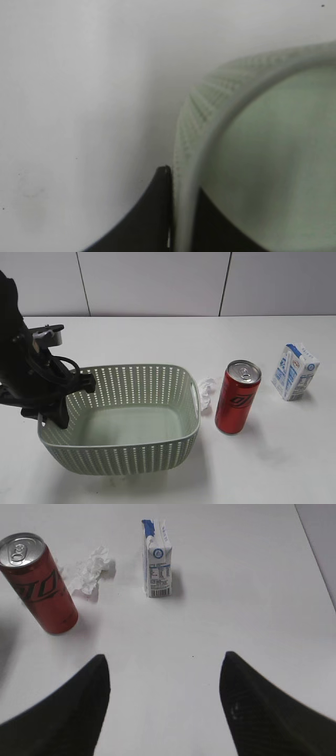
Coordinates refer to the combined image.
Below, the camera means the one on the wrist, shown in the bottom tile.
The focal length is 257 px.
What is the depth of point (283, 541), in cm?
51.3
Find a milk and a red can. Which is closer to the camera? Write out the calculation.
Milk: at (157, 558), depth: about 35.2 cm
Red can: at (40, 586), depth: about 29.6 cm
Depths: 29.6 < 35.2
Closer: red can
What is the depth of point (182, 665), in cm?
36.3
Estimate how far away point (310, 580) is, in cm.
46.0
